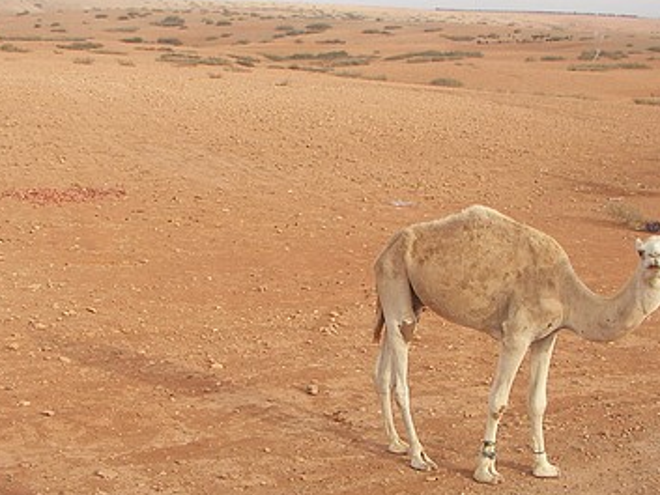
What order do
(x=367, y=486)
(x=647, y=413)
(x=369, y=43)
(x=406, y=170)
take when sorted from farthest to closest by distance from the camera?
1. (x=369, y=43)
2. (x=406, y=170)
3. (x=647, y=413)
4. (x=367, y=486)

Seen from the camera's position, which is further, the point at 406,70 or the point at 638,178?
the point at 406,70

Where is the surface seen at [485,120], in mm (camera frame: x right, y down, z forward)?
(3879, -3178, 29059)

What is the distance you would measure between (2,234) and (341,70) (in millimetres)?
32199

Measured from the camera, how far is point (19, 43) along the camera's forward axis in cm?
5033

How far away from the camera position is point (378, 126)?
26744 mm

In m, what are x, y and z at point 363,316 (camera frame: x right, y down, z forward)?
(0.36, 0.74, 12.36)

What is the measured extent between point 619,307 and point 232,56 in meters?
42.2

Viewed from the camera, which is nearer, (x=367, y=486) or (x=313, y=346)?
(x=367, y=486)

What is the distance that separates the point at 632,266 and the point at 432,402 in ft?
21.1

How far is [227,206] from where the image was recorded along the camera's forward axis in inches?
707

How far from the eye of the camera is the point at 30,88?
29.5 metres

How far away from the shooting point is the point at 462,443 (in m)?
9.00

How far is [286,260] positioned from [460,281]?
661cm

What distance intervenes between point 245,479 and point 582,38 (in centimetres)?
7365

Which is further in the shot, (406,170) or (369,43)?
(369,43)

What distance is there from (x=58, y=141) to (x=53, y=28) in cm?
5303

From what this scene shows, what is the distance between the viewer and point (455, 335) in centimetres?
1181

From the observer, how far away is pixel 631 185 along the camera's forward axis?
21749 mm

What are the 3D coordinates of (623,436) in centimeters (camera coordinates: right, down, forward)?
(233, 150, 919)

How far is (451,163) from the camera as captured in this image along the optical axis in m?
23.0

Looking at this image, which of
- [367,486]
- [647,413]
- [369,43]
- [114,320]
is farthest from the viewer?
[369,43]

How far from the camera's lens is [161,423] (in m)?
9.08
